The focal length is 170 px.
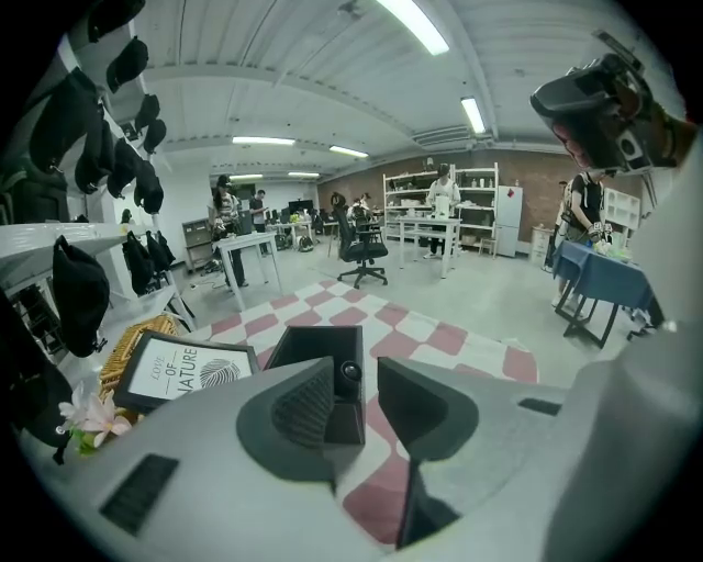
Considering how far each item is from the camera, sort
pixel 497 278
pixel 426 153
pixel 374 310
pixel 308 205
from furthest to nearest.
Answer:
pixel 308 205 > pixel 426 153 > pixel 497 278 > pixel 374 310

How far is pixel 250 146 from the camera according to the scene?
299.0cm

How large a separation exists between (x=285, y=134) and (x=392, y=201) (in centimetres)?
335.5

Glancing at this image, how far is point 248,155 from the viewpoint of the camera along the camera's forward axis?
3.434 metres

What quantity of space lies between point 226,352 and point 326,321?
0.220 meters

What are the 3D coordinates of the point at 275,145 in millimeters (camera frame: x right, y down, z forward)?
(-1961, -3341, 3246)

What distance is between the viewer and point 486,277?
2.066 meters

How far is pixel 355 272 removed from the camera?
84.94 inches

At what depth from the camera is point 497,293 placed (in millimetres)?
1628

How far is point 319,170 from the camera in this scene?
17.650ft

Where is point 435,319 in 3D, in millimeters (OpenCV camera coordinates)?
(188, 96, 351)

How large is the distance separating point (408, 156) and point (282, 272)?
4.580 m

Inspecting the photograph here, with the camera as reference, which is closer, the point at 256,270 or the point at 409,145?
the point at 256,270

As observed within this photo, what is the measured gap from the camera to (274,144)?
3164 millimetres

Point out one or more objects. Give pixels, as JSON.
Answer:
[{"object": "pen holder", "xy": [313, 348]}]

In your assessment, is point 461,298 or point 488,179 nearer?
point 461,298

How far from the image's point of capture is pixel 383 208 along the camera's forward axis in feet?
16.021

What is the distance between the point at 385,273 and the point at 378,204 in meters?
3.475
